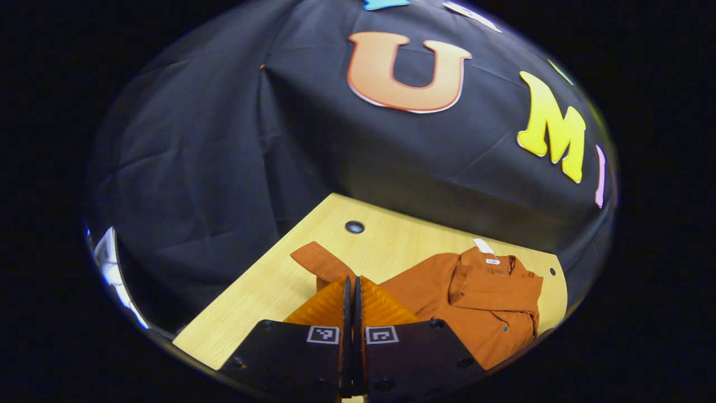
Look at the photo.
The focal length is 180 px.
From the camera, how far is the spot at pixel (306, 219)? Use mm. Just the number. 483
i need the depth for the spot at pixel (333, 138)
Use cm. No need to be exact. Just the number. 45
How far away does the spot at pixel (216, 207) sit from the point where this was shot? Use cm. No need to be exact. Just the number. 46
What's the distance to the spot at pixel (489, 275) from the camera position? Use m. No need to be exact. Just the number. 0.33
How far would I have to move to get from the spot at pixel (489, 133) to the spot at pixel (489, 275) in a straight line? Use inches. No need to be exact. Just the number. 16
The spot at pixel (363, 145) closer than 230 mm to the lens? No
